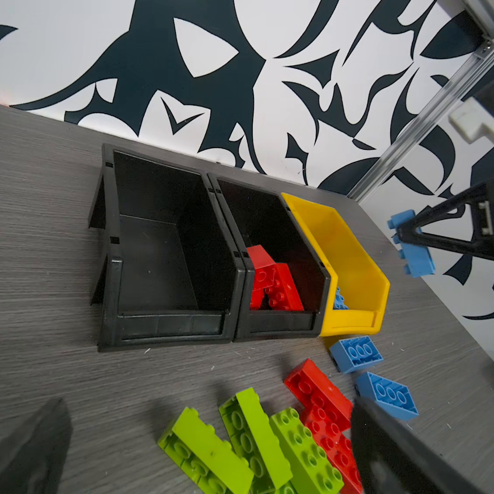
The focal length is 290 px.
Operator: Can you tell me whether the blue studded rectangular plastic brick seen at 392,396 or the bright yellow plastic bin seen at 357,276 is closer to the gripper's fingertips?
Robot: blue studded rectangular plastic brick
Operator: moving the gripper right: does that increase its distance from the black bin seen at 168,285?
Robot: Yes.
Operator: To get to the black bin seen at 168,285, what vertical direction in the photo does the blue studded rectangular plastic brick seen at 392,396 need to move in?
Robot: up
